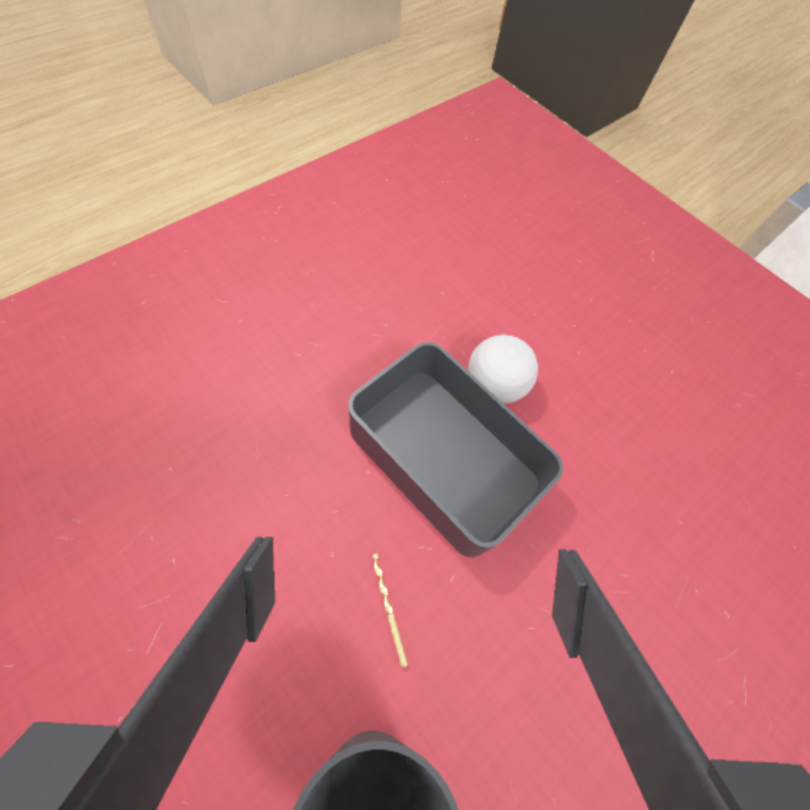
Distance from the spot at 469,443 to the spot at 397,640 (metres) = 0.155 m
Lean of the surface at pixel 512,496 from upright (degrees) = 90 degrees
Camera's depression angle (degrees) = 64 degrees
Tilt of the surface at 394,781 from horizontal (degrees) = 0 degrees
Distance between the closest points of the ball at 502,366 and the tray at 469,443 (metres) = 0.006 m
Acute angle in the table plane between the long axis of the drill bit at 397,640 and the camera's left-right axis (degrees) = 72 degrees
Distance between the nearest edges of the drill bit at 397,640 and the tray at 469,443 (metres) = 0.046 m
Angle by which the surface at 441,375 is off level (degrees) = 89 degrees
